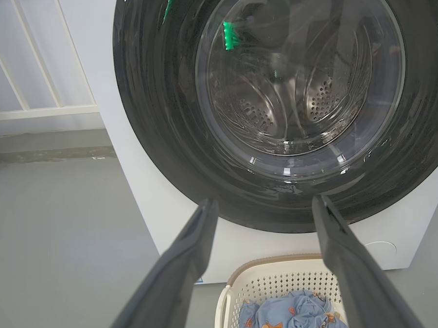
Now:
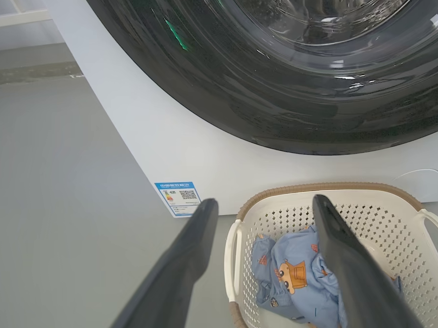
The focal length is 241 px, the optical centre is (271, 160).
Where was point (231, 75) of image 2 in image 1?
[227, 181]
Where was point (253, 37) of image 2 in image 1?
[242, 156]
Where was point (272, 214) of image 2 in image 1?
[257, 281]
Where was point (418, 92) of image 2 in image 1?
[350, 189]
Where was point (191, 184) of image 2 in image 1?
hidden
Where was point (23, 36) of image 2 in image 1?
[56, 123]
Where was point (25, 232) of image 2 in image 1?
[40, 298]
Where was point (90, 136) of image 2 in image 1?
[105, 212]
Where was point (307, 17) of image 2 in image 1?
[277, 142]
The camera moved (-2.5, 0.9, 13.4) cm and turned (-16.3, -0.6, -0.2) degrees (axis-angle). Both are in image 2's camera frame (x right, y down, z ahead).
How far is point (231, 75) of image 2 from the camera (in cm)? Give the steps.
Same point in image 1: (227, 181)
Lens distortion: small
With the camera's turn undone = (227, 181) rotated by (16.3, 0.6, 0.2) degrees = (229, 112)
Parallax in y = 112 − 75 = 37 px
Pixels from centre = 112 − 160 = -48 px
Depth = (focal length × move down − pixels from centre × move ahead) / parallax = (241 × 0.9 − (-48) × 13.4) / 37 = (216.9 − (-643.2)) / 37 = 860.1 / 37 = 23.2 cm
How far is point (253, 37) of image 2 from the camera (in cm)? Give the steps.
Same point in image 1: (242, 156)
Lens distortion: small
With the camera's turn undone = (242, 156) rotated by (16.3, 0.6, 0.2) degrees = (243, 85)
Parallax in y = 85 − 37 = 48 px
Pixels from centre = 85 − 160 = -75 px
Depth = (focal length × move down − pixels from centre × move ahead) / parallax = (241 × 0.9 − (-75) × 13.4) / 48 = (216.9 − (-1005)) / 48 = 1221.9 / 48 = 25.5 cm
